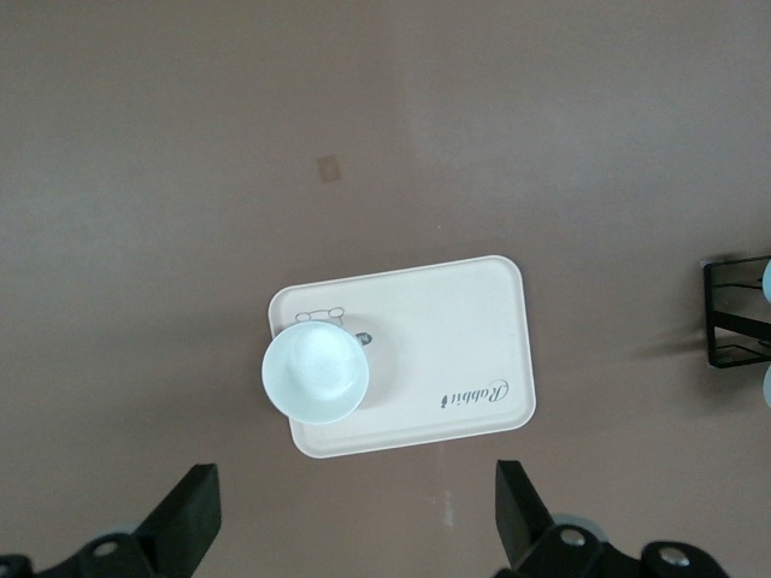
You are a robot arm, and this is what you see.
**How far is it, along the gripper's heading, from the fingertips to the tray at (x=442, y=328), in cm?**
41

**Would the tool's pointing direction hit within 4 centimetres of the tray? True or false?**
false

